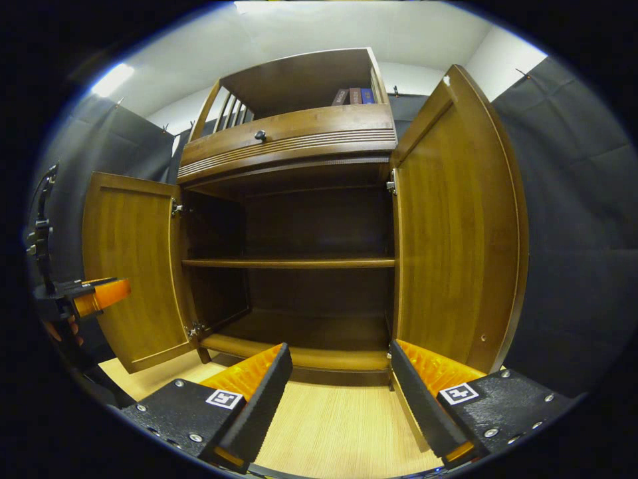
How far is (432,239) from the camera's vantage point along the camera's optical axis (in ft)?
0.709

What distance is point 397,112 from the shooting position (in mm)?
875

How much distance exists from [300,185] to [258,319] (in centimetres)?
55.6

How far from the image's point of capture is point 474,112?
0.305 feet

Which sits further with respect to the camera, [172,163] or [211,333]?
[172,163]

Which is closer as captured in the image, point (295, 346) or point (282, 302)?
point (295, 346)

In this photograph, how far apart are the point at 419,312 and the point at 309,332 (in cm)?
46.4

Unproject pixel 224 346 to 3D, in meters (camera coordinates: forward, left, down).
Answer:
(0.494, 0.277, 0.340)

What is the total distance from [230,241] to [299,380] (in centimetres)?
55.5

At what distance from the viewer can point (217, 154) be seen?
1.413 ft

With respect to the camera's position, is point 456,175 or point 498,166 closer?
point 498,166

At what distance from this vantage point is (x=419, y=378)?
0.262 ft

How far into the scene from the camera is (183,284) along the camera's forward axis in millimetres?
483

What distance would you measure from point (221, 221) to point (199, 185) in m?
0.212

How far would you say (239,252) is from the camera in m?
0.756

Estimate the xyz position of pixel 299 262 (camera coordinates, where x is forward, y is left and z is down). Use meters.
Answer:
(0.411, 0.039, 0.051)

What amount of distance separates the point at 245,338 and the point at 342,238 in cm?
49.1

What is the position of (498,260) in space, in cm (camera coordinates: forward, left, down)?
(9.7, -11.1, 1.4)

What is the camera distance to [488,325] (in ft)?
0.322

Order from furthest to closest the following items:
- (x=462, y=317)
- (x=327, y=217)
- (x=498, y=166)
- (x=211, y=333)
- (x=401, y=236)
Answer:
(x=327, y=217) → (x=211, y=333) → (x=401, y=236) → (x=462, y=317) → (x=498, y=166)

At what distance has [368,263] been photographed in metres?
0.385

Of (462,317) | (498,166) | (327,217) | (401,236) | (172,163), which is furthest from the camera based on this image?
(172,163)

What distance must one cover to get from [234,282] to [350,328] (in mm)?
453
